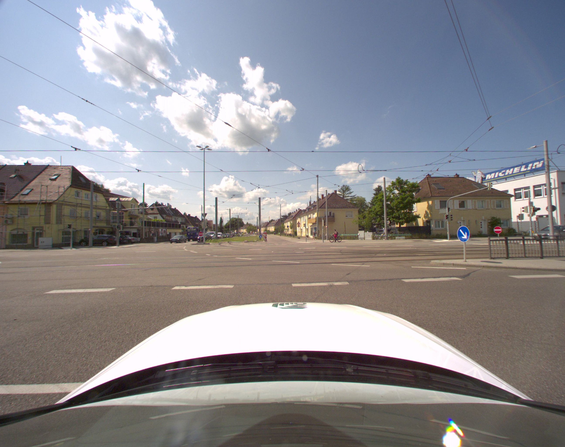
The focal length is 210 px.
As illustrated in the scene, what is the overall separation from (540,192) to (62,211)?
268 feet

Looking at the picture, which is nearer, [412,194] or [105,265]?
[105,265]

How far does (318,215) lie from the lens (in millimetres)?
39936

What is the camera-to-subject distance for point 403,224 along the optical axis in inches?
1215

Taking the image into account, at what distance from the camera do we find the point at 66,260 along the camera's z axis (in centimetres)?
1275

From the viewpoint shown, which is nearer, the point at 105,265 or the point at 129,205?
the point at 105,265

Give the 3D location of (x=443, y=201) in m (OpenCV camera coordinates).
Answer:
(23.19, -2.96, 31.18)

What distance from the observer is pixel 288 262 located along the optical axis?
9591 millimetres

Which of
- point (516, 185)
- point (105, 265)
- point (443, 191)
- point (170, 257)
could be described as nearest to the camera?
point (105, 265)

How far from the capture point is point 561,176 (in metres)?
33.8

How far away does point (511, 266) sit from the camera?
22.2 ft

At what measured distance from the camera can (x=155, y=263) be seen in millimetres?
10317

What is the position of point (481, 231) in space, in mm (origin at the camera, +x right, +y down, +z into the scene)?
(27952, 1292, 30243)

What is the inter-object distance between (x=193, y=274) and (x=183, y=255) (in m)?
7.43

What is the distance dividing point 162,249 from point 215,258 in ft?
34.1

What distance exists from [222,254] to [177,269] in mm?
5381

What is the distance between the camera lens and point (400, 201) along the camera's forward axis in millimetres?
29610

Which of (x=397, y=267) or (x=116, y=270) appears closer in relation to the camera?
(x=397, y=267)

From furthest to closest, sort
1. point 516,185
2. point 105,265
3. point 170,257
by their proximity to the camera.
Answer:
point 516,185 → point 170,257 → point 105,265

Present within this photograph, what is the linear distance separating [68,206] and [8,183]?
9.57 meters

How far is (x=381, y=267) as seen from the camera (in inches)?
307

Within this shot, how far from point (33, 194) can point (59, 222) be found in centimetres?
548

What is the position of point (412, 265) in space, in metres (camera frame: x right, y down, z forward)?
(4.74, 1.60, 7.96)
